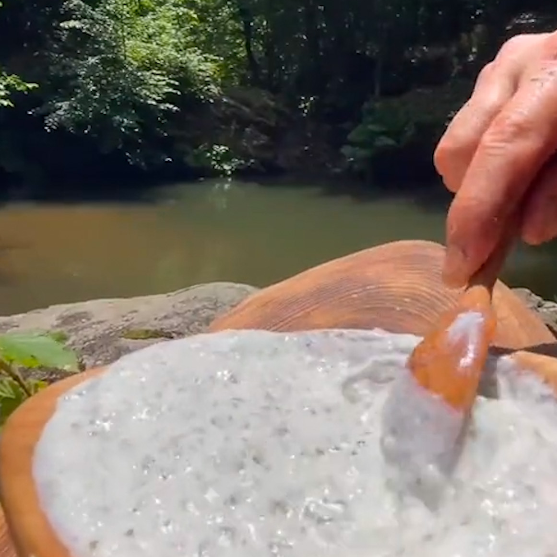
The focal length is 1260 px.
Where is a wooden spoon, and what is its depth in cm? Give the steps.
Pixel: (459, 354)
Opposite edges: (438, 458), (513, 219)
Size in pixels = √((513 − 438)² + (458 − 219)²) = 250 px
Real size ≈ 8.5 cm
Depth = focal length × real size ÷ size in pixels = 1260 × 8.5 ÷ 250 = 42.8 cm
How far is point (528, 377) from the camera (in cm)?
42.8
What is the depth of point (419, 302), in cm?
54.1
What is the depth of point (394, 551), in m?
0.354
